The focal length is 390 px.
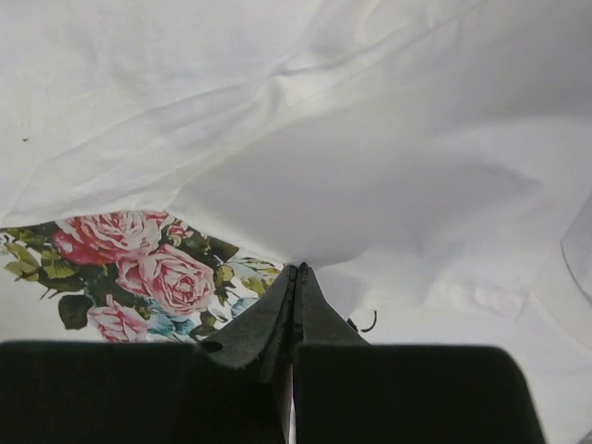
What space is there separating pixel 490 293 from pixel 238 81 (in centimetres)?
19.0

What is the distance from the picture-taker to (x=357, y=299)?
0.835 feet

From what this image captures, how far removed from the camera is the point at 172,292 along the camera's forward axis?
28.1 cm

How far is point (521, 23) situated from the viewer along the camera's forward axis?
0.163 metres

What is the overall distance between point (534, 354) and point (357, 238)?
14.2 centimetres

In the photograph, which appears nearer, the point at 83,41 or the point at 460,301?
the point at 83,41

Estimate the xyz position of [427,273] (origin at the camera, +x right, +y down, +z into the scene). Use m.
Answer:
(0.081, 0.032, 0.235)

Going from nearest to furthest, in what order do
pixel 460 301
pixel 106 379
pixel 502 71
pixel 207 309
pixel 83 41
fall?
pixel 106 379
pixel 502 71
pixel 83 41
pixel 460 301
pixel 207 309

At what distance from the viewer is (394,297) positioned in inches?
9.79

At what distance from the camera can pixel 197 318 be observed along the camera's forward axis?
11.43 inches

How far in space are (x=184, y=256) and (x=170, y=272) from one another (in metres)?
0.020

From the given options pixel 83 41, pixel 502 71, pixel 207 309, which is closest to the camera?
pixel 502 71

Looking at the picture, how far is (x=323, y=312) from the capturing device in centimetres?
9.6

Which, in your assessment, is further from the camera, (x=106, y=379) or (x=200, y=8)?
(x=200, y=8)

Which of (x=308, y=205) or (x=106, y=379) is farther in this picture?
(x=308, y=205)

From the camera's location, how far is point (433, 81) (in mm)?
182

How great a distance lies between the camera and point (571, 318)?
22.1cm

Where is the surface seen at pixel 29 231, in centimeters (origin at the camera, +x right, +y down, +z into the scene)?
(-18.7, 0.7, 27.8)

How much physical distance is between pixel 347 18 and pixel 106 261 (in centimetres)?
22.3

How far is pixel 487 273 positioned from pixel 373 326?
0.082 meters

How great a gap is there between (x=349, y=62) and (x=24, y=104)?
0.187 m

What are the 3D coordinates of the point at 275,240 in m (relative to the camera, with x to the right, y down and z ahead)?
(-0.012, 0.012, 0.244)

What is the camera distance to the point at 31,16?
20.3 cm
